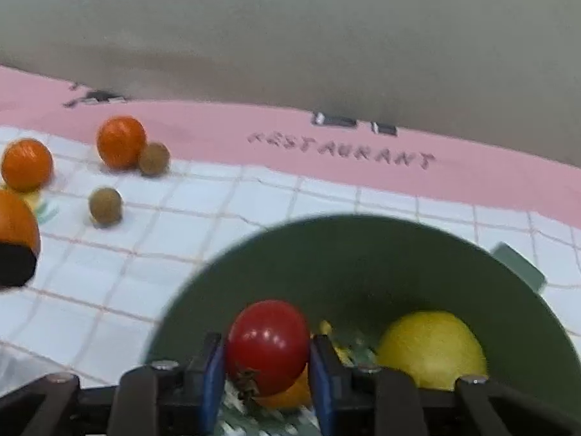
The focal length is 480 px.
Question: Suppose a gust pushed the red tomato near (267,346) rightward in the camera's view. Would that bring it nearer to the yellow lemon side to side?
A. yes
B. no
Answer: A

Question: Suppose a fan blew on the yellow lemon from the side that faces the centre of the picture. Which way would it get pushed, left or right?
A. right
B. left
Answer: A

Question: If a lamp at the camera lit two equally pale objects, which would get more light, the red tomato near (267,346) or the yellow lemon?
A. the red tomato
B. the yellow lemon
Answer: A

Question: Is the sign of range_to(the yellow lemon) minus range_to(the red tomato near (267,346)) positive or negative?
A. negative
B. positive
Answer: B

